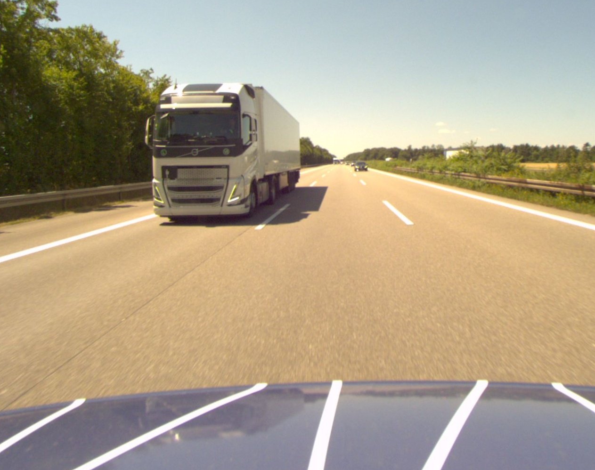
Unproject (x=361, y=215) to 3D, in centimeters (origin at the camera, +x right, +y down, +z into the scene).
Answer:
(195, -61, 1269)

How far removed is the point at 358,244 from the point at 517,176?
11.5 metres

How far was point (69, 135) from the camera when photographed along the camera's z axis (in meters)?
20.5

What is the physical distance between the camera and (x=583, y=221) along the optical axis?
32.2ft

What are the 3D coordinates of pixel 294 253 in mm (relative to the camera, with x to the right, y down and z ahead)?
(-10, 305, 8006)

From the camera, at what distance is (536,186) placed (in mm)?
13760

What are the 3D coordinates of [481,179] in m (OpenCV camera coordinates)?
(8.86, -2.63, 19.56)

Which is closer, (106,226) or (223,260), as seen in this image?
(223,260)

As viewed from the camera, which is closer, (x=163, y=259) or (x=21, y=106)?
(x=163, y=259)

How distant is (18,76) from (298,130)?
45.3 ft

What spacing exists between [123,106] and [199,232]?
1740 cm

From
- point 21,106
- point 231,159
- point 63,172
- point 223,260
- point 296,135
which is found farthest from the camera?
point 296,135

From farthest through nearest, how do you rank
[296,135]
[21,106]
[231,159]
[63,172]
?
[296,135], [63,172], [21,106], [231,159]

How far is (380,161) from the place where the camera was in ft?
244

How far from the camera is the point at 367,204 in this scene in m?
15.8

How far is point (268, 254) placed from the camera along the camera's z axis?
320 inches

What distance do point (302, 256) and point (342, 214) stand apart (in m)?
5.68

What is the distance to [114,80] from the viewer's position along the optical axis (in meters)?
23.3

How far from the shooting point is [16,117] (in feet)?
56.8

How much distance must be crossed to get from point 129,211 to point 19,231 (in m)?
4.44

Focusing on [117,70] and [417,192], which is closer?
[417,192]

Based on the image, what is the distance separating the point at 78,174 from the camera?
2135cm

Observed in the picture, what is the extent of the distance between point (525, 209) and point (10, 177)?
18250 mm
